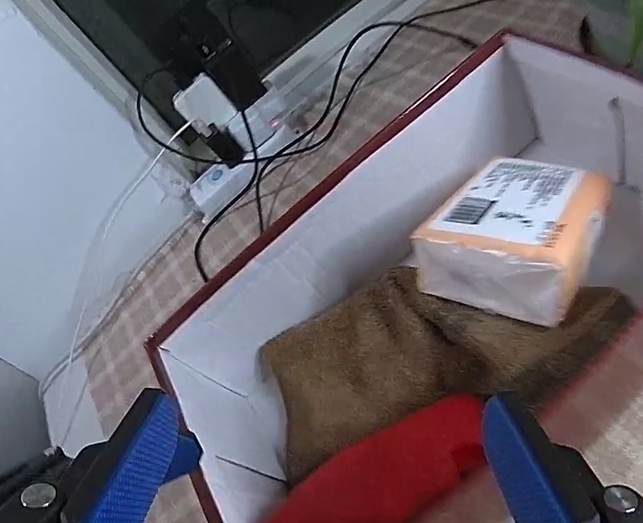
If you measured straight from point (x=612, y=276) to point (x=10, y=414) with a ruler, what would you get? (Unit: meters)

0.648

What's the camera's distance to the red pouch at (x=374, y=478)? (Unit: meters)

0.193

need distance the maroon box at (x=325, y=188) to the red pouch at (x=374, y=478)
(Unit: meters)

0.164

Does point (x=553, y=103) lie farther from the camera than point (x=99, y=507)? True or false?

True

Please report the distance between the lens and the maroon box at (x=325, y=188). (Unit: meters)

0.289

